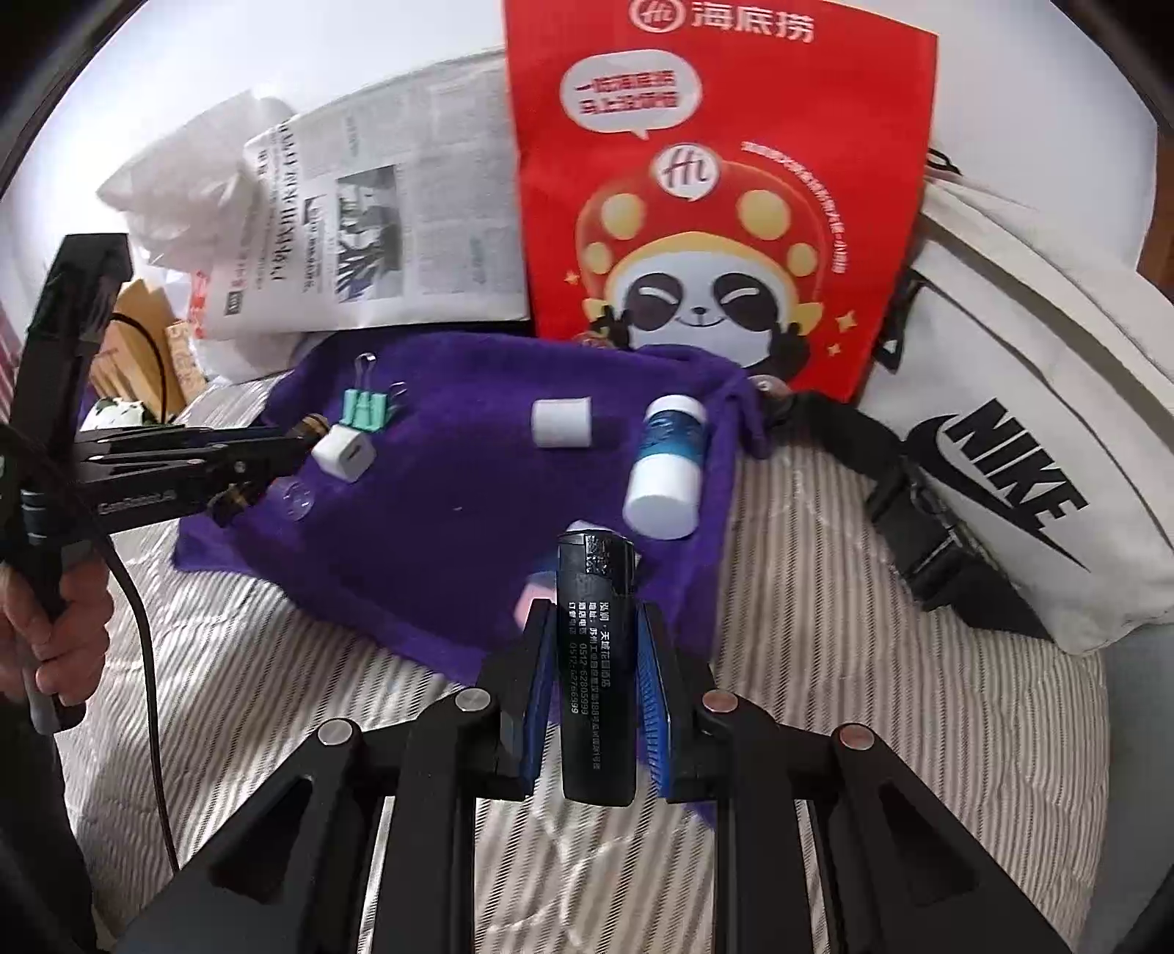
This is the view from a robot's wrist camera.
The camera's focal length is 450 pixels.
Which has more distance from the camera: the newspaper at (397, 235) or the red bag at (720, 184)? the newspaper
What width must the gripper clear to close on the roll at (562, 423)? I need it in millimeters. 35 mm
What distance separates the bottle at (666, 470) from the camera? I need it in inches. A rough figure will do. 8 in
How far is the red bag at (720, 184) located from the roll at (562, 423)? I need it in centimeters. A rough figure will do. 16 cm
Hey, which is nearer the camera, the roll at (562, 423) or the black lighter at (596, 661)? the black lighter
